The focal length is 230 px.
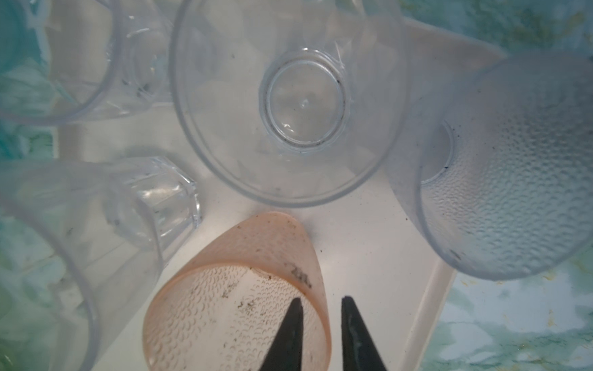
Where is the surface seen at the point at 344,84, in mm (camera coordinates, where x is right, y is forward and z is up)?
(31, 138, 59)

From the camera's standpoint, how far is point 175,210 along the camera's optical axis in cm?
16.7

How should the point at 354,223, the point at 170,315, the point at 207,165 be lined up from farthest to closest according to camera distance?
1. the point at 354,223
2. the point at 170,315
3. the point at 207,165

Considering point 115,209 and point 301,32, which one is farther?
point 301,32

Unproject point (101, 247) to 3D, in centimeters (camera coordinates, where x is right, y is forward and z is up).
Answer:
(-6.4, 8.4, -1.9)

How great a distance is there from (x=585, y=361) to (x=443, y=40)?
291mm

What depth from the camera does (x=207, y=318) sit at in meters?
0.127

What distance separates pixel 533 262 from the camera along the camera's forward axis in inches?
2.99

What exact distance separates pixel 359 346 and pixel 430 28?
152 mm

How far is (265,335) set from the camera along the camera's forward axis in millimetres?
138

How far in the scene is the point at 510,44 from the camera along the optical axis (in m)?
0.127

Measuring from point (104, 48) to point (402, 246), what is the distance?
0.737 feet

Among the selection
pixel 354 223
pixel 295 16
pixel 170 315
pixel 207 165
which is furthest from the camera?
pixel 354 223

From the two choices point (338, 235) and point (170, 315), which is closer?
point (170, 315)

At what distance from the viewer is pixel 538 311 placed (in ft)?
0.556

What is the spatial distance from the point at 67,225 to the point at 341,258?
0.469 ft

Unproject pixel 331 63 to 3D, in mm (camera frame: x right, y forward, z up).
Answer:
(23, 135, 70)

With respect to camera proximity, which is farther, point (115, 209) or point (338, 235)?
point (338, 235)

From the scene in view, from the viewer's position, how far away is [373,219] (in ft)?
0.519

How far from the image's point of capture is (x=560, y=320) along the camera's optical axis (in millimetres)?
170

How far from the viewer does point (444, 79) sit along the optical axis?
0.133 metres

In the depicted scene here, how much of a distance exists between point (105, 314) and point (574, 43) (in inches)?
10.70

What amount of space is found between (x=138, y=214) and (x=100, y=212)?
16mm
